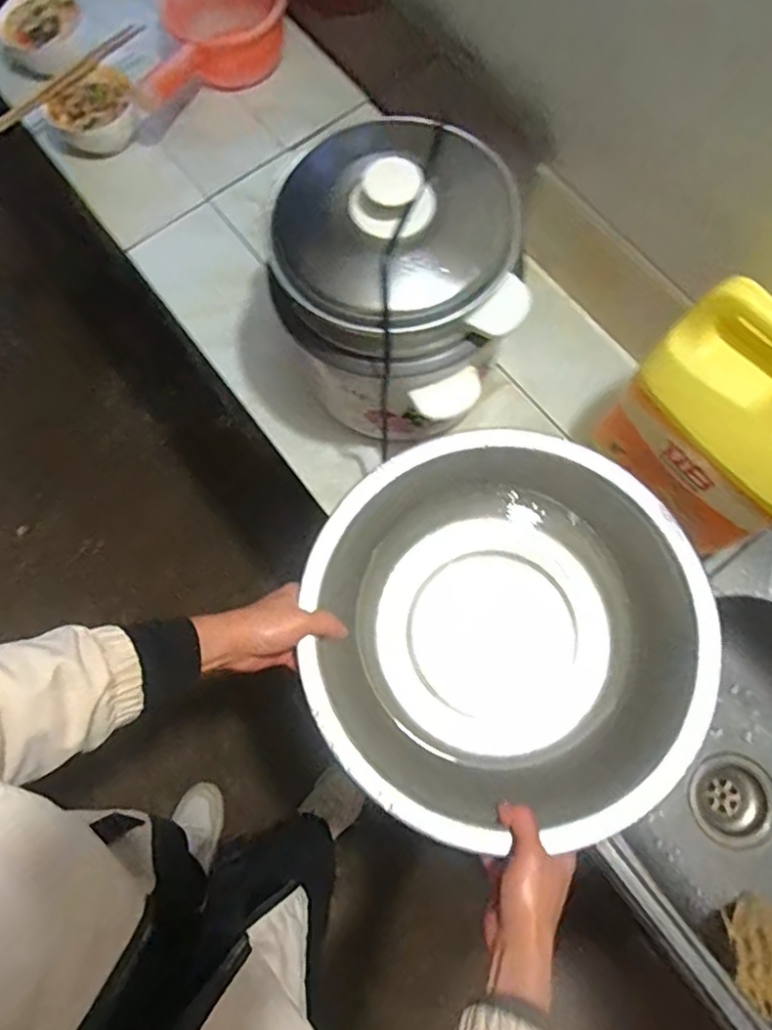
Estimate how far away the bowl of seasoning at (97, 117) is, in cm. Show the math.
Edge pixels: (57, 136), (130, 84)
True size ≈ 12.7 cm
Apparent size = √((130 - 57)² + (136 - 84)²) = 90 px
Focal length ≈ 600 px
Depth = focal length · true size / apparent size = 600 · 12.7 / 90 = 84.7 cm
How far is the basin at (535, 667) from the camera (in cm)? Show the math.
Edge pixels: (502, 428), (502, 857)
True size ≈ 43.9 cm
Apparent size = 857 - 428 = 429 px
Depth = focal length · true size / apparent size = 600 · 43.9 / 429 = 61.4 cm
